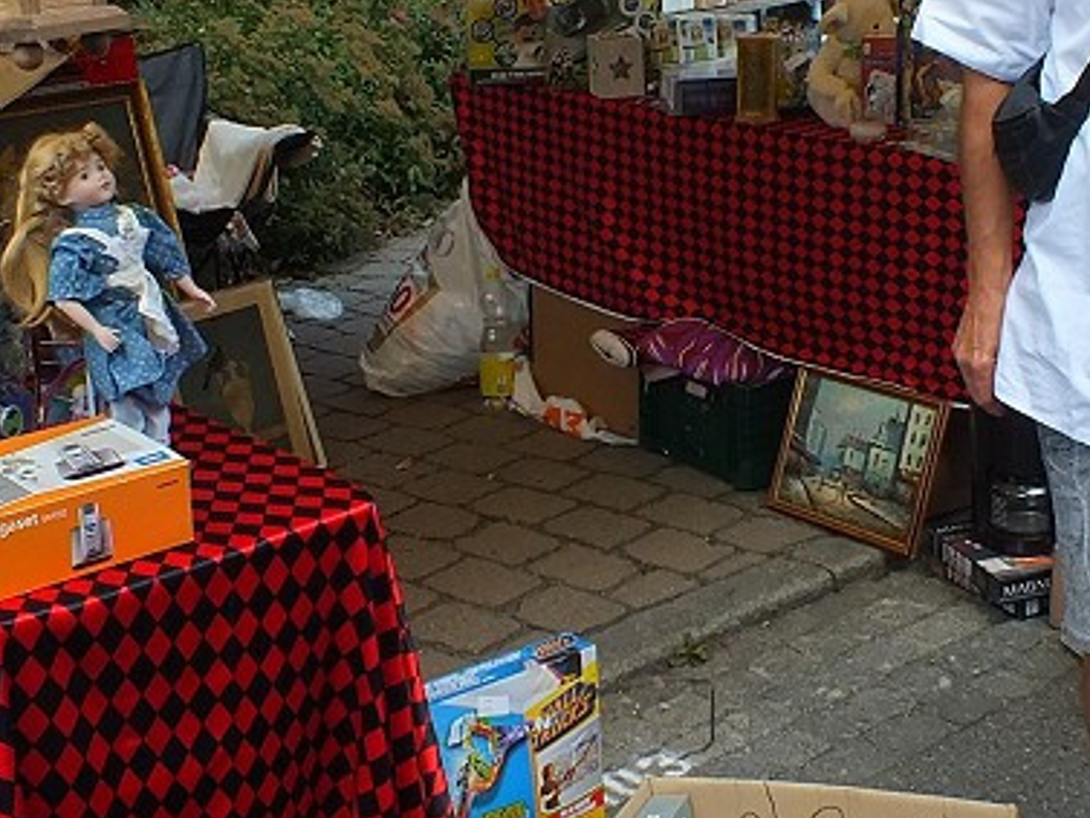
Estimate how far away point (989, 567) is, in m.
4.246
